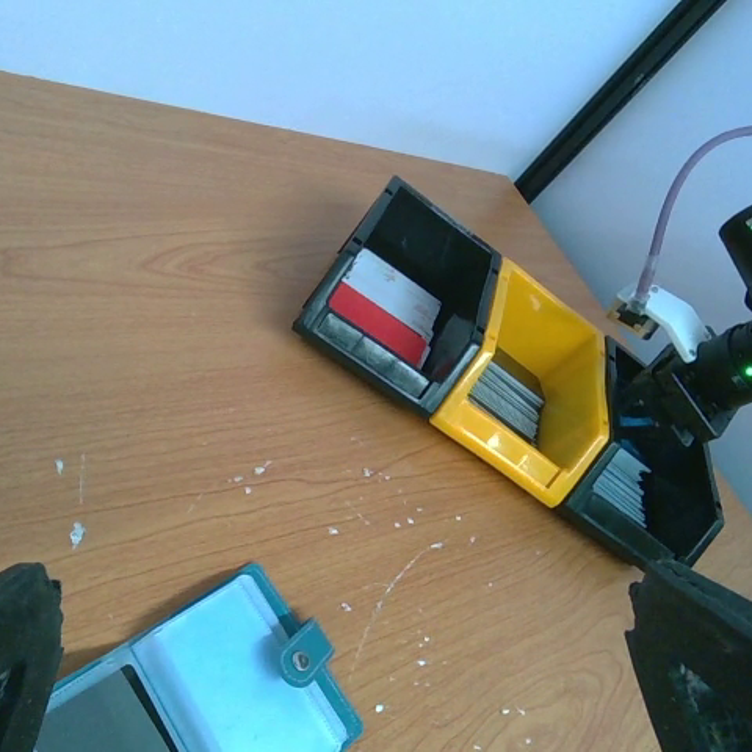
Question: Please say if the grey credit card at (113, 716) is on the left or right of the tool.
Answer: left

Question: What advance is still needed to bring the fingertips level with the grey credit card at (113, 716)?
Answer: 4.0 inches

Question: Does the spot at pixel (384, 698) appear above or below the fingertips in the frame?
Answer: below

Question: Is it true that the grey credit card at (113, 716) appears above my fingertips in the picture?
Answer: no

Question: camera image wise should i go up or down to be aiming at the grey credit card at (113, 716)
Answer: down

